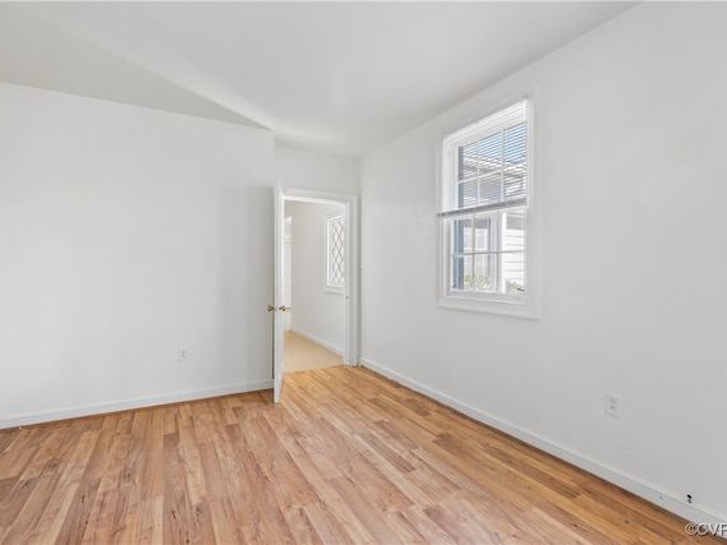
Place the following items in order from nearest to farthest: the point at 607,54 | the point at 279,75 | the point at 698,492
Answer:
the point at 698,492
the point at 607,54
the point at 279,75

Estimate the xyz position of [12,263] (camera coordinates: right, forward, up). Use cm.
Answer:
(-256, 265, 6)

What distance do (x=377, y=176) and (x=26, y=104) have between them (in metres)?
3.02

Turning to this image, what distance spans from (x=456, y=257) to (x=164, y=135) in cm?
270

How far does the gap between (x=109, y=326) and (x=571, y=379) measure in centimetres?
338

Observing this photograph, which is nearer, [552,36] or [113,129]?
[552,36]

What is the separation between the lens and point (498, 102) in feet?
8.72

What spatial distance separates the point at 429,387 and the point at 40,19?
365 cm

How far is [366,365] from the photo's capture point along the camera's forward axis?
4.39 metres

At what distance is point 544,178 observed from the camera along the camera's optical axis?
93.3 inches

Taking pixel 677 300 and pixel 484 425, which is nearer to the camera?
pixel 677 300

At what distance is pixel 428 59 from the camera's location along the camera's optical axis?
2.34 meters

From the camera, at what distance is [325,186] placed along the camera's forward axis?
4246 millimetres

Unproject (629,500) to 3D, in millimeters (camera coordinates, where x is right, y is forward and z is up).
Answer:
(1324, 1882, -1141)

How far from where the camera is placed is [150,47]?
7.28 ft

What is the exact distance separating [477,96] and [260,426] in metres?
2.97

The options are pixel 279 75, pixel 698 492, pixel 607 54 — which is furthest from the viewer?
pixel 279 75

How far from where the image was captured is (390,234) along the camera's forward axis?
396cm

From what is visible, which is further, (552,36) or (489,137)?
(489,137)

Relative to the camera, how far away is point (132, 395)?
10.0 feet

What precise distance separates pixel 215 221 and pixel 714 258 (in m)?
3.37

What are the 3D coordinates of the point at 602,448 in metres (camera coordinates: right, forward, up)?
(1.32, 2.08, -0.98)

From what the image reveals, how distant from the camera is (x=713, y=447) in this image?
1680mm
